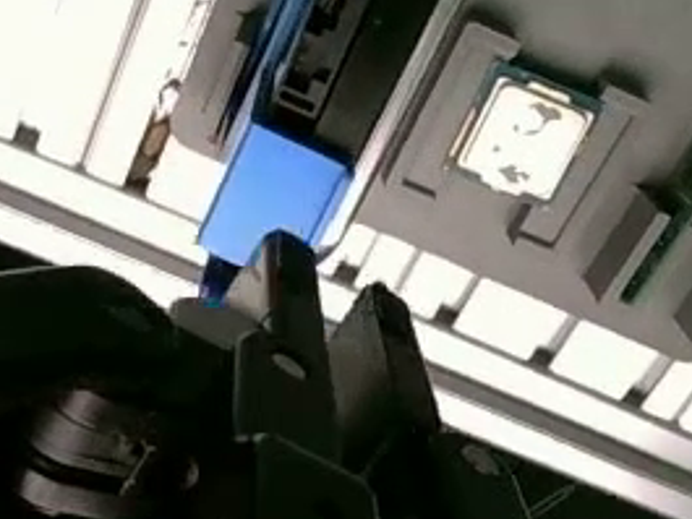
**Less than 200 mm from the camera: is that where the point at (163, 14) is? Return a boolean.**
False

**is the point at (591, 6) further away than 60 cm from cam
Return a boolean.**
False

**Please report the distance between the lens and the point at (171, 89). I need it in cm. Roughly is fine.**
35 cm.

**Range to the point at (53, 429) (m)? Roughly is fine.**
0.10 m.

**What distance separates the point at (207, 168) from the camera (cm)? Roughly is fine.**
35 cm.

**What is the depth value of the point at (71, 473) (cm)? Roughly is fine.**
10 cm.

